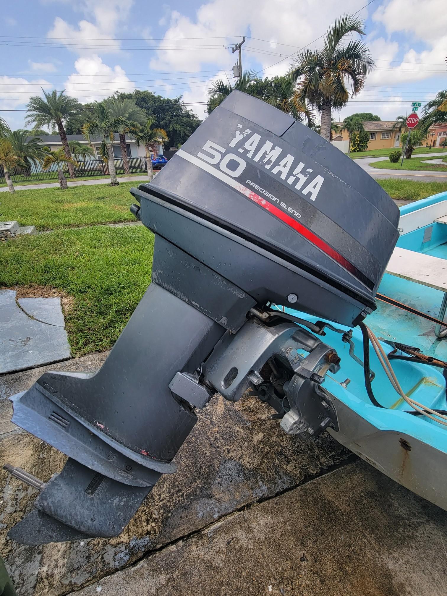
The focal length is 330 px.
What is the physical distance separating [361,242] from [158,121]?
123 ft

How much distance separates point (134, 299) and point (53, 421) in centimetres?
223

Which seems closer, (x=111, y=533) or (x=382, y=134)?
(x=111, y=533)

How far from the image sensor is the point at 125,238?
5.12m

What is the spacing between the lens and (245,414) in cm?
187

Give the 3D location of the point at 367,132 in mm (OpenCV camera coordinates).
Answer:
(17646, -20211, 40750)

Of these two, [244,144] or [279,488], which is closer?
[244,144]

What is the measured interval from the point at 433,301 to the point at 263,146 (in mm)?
1965

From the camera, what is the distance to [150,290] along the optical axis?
104 cm

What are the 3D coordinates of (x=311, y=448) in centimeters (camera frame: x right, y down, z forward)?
(43, 74, 164)

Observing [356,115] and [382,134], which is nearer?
[382,134]

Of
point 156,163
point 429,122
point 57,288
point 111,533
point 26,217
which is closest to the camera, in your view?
point 111,533

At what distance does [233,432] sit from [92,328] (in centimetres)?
153

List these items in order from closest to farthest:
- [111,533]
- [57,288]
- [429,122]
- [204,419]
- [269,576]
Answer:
[111,533], [269,576], [204,419], [57,288], [429,122]

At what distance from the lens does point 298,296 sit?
96 cm

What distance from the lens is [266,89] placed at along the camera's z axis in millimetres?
13695

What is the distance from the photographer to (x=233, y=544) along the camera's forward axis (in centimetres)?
123

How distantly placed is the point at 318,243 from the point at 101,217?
6.56 meters

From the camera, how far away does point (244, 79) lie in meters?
13.2

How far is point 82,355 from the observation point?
2375 millimetres

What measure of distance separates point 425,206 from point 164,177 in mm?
2959

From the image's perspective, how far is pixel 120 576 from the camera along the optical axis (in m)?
1.14

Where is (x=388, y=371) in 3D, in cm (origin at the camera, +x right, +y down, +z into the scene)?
(62, 28, 125)
